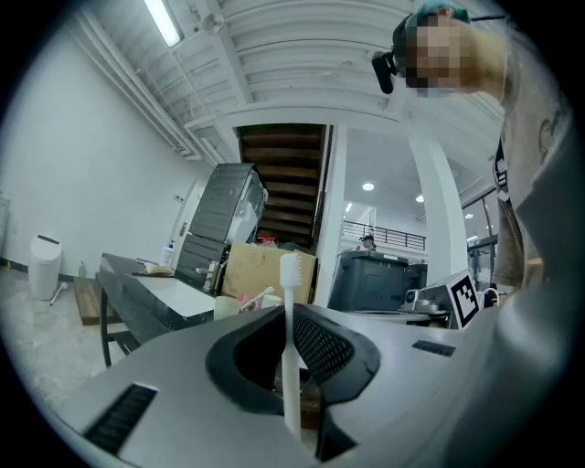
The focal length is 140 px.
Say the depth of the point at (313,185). about 2.03m
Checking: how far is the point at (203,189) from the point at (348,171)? about 4.49m
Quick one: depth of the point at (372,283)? about 0.92m
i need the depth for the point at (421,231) about 5.65m
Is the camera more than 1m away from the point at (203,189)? yep
